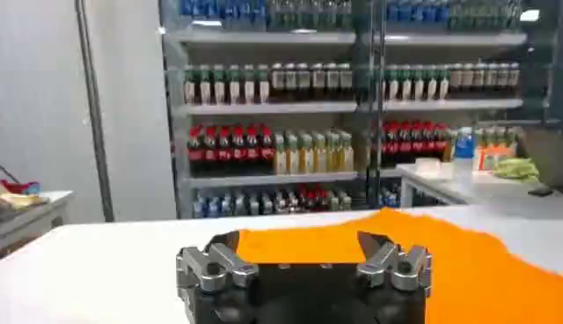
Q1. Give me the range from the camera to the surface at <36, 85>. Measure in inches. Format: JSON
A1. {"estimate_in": 72.1}

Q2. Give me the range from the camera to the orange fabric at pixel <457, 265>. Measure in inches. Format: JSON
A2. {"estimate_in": 20.9}

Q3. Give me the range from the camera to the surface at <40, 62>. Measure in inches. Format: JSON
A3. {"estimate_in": 71.3}

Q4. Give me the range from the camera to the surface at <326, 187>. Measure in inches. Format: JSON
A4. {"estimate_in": 67.8}

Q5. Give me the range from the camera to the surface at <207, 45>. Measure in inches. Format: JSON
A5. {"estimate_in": 58.8}

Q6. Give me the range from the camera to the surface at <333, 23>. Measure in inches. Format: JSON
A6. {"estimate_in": 58.4}

